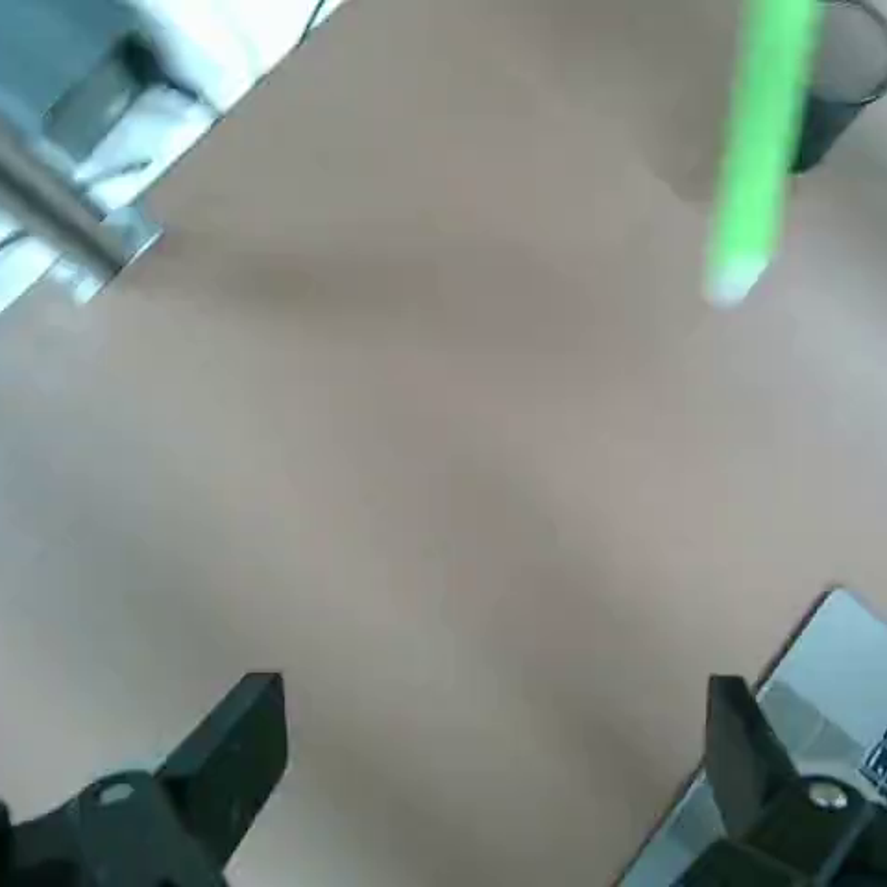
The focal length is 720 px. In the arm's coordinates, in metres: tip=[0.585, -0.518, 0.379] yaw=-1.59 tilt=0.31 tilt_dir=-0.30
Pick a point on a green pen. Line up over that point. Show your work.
Green pen: pixel (780, 32)
Going straight down, the gripper lands at: (490, 611)
Error right in the image ~ 0.086 m
Error up in the image ~ 0.193 m
Image right, in the arm's axes = (cos(yaw), sin(yaw)) = (cos(-1.59), sin(-1.59)) = (-0.019, -1.000)
Image up, in the arm's axes = (-sin(yaw), cos(yaw)) = (1.000, -0.019)
Move = error right * image right + error up * image up = 0.086 * (-0.019, -1.000) + 0.193 * (1.000, -0.019) = (0.191, -0.090) m
New position = tip + move = (0.585, -0.518) + (0.191, -0.090) = (0.776, -0.608) m
Distance to move = sqrt(0.191**2 + (-0.090)**2) = 0.211 m
Lined up before moving (within 0.02 m)? 0.211 >= 0.02, so no
